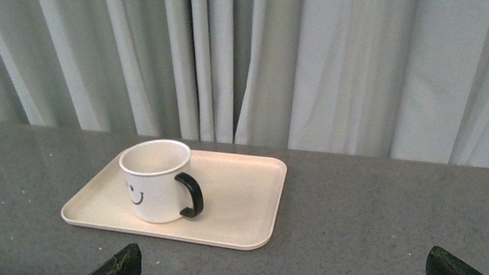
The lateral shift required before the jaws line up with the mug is 127 mm to the left.
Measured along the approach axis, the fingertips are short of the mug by 297 mm.
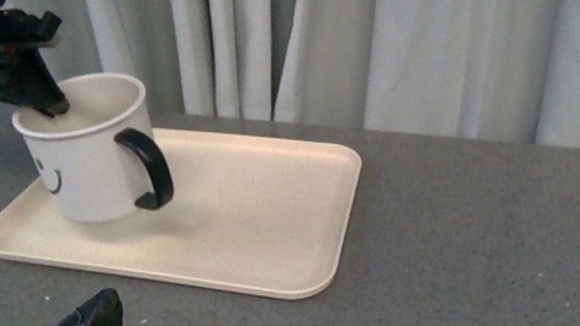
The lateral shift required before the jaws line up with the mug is 170 mm to the left.
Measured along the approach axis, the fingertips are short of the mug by 306 mm.
